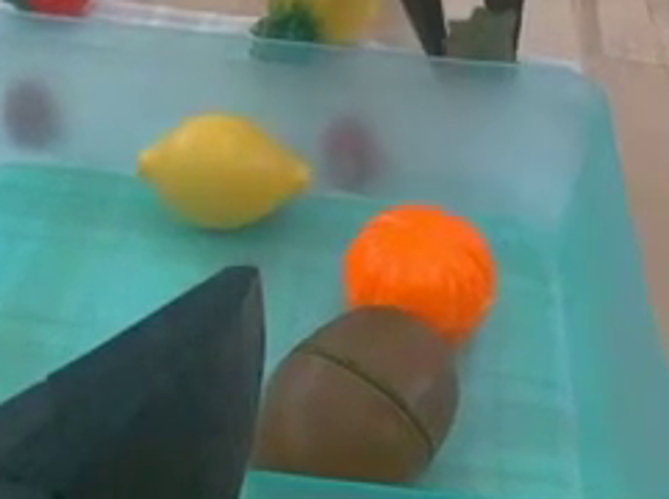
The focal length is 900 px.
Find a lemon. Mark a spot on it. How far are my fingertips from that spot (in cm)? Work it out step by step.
Where the fingertips would meet: at (486, 331), depth ≈ 10.9 cm
Lemon: at (220, 170), depth ≈ 32.8 cm
Ahead = object depth − fingertip depth = 32.8 − 10.9 = 21.9 cm
Right of the fingertips ≈ -7.6 cm
Down from the fingertips ≈ -2.1 cm
Total distance = √(ahead² + right² + down²) = √(21.9² + (-7.6)² + (-2.1)²) = 23.3 cm
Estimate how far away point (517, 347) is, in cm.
32.0
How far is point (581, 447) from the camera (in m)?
0.29
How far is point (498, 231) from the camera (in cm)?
36.7
